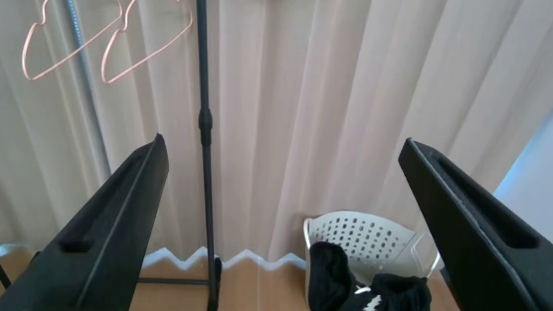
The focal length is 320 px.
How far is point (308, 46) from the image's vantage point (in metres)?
0.886

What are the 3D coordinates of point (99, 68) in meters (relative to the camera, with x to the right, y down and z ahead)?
(-0.496, -0.246, 0.889)

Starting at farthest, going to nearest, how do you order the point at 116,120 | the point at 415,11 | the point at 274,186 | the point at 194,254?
1. the point at 194,254
2. the point at 274,186
3. the point at 116,120
4. the point at 415,11

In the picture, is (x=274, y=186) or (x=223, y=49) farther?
(x=274, y=186)

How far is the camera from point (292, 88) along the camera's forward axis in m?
0.968

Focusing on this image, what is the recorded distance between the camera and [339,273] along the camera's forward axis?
1.030 meters

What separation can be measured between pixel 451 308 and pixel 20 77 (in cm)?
178.8

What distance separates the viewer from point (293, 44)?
0.898 meters

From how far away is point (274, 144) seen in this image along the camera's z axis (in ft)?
3.619

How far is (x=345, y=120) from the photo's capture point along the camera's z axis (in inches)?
40.51

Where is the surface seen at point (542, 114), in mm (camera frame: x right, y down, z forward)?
(812, -124, 1027)

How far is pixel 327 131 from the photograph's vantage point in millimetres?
1072

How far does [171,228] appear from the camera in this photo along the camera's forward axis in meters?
1.291

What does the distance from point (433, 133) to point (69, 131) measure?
1.210 meters

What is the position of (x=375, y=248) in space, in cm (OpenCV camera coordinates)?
(41.3, 39.2, 136.7)

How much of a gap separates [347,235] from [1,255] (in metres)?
1.511

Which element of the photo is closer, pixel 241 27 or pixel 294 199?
pixel 241 27

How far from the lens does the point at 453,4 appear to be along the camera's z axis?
33.22 inches

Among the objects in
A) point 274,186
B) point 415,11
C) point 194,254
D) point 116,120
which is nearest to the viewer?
point 415,11

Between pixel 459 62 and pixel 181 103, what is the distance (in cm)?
82.1

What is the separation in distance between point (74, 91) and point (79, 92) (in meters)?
0.019

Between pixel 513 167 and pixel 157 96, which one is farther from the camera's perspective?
pixel 513 167

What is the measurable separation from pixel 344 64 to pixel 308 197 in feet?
1.747
